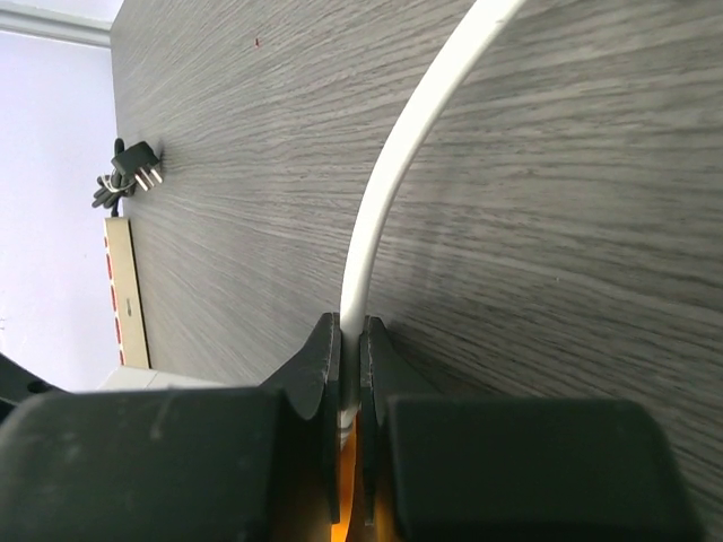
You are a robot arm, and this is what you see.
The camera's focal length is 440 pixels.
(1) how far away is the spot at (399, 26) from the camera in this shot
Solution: Depth: 12.9 centimeters.
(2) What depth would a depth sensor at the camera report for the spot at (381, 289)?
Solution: Around 14.8 centimeters.
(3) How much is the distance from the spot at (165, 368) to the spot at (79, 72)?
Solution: They're about 46.5 centimeters apart.
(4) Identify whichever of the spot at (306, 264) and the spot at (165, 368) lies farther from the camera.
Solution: I think the spot at (165, 368).
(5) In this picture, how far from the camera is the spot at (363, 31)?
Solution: Approximately 14.3 centimeters.
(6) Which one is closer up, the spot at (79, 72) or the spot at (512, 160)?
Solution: The spot at (512, 160) is closest.
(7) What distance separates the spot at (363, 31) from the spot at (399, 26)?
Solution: 1.9 centimeters or so.
